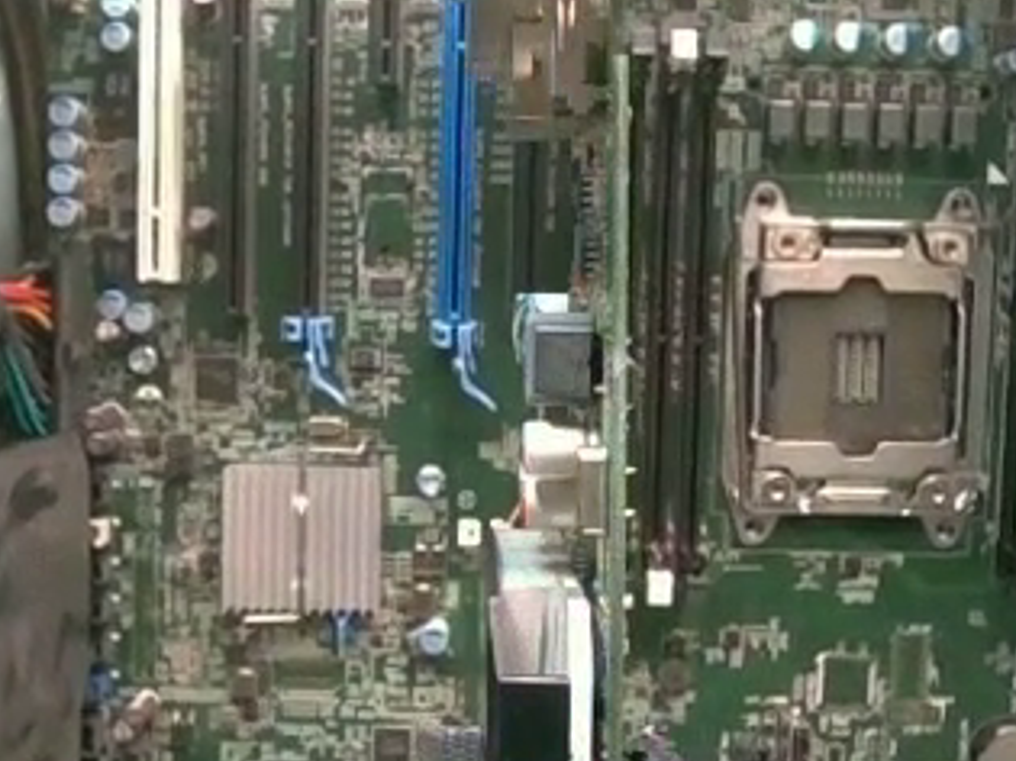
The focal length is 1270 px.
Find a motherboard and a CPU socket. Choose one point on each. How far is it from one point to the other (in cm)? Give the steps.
Motherboard: pixel (888, 220), depth ≈ 35.9 cm
CPU socket: pixel (853, 314), depth ≈ 36.0 cm
Gap in the image plane ≈ 2.8 cm
Depth gap = 36.0 − 35.9 = 0.1 cm
Straight-line distance = √(gap in the image plane² + depth gap²) = √(2.8² + 0.1²) = 2.8 cm
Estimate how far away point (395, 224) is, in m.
0.358
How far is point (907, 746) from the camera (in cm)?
37.2
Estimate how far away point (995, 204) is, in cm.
36.0
